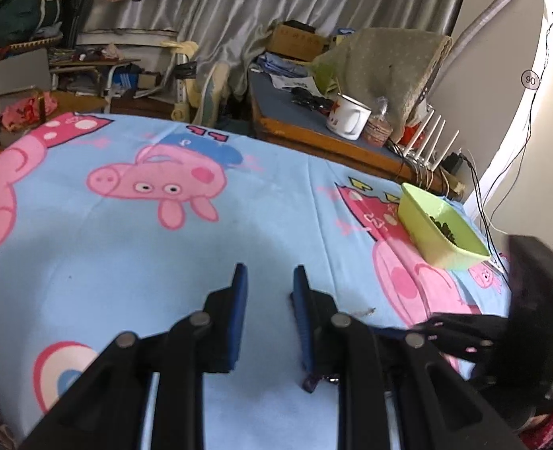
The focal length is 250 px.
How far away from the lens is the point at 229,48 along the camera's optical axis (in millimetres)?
1306

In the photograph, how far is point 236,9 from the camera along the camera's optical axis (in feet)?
3.644

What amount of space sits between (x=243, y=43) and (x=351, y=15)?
0.855 meters

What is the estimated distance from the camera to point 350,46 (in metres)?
0.789

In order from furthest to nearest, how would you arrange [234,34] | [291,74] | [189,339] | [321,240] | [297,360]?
1. [234,34]
2. [291,74]
3. [321,240]
4. [297,360]
5. [189,339]

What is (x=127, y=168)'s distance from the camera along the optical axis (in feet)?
0.794

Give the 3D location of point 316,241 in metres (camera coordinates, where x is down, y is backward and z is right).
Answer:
(0.018, -0.264, 0.044)

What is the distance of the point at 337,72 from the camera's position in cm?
86.1

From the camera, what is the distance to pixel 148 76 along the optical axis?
136.8 cm

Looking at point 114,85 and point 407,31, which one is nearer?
point 407,31

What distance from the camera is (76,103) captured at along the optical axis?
90.2cm

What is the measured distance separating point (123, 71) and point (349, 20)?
1.731 m

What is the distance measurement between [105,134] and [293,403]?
0.394 m

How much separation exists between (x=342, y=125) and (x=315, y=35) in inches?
46.68

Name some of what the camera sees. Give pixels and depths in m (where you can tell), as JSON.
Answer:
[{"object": "green basket", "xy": [441, 227]}, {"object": "necklace", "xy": [333, 380]}, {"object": "wooden desk", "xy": [330, 140], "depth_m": 0.499}, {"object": "white mug", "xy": [347, 118], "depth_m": 0.482}]

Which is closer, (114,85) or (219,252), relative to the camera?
(219,252)

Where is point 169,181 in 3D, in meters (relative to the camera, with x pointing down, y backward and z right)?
(-0.048, -0.253, -0.119)

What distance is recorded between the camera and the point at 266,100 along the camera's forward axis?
23.00 inches
